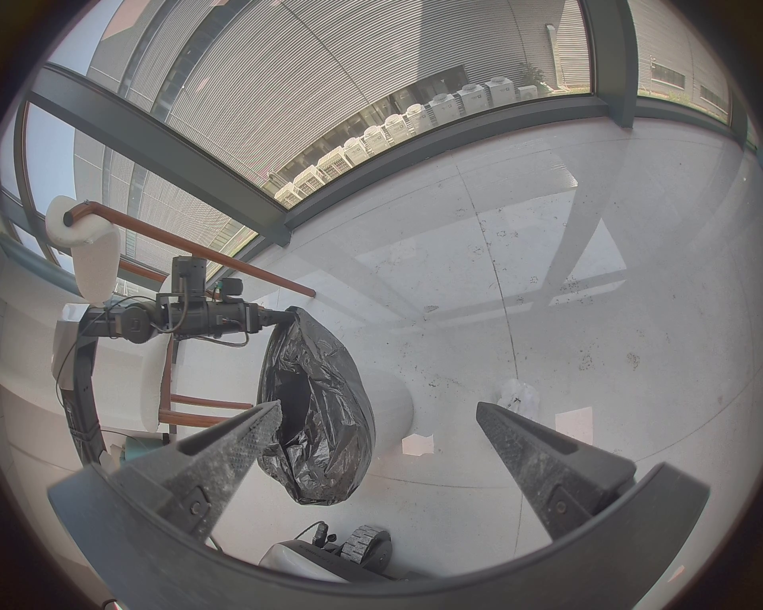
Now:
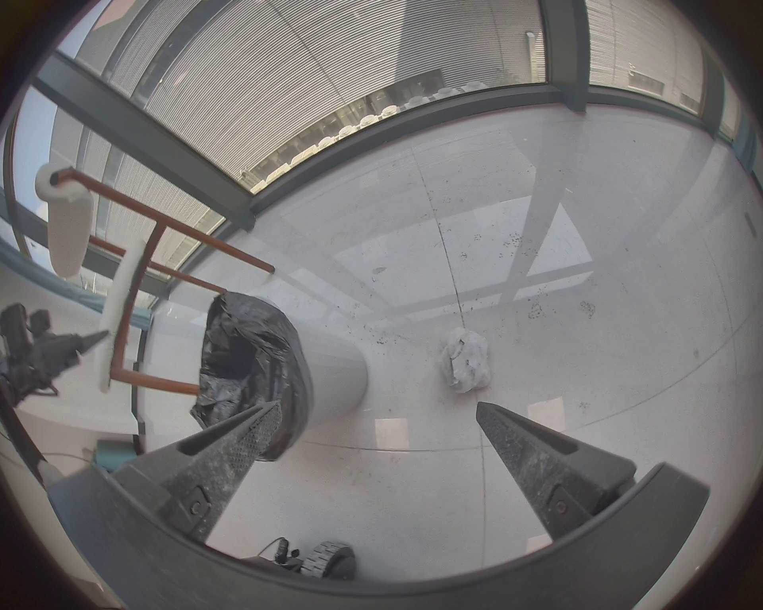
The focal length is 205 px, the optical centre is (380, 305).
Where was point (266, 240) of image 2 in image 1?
[305, 257]
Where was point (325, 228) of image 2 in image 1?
[368, 250]
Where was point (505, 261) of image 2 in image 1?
[556, 297]
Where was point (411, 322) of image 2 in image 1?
[464, 357]
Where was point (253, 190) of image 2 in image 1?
[287, 204]
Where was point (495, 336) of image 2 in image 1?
[544, 374]
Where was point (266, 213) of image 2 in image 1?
[302, 228]
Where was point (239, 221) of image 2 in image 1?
[273, 236]
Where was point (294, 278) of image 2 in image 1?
[338, 302]
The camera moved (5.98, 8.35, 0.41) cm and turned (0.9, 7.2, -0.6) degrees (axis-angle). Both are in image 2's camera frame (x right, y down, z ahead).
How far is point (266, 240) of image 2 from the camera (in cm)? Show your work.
Match in image 1: (305, 257)
Lens distortion: too large to triangulate
Depth by eye: about 76.9 cm
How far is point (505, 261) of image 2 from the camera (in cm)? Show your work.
Match in image 1: (556, 297)
Lens distortion: too large to triangulate
Depth by eye: about 38.3 cm
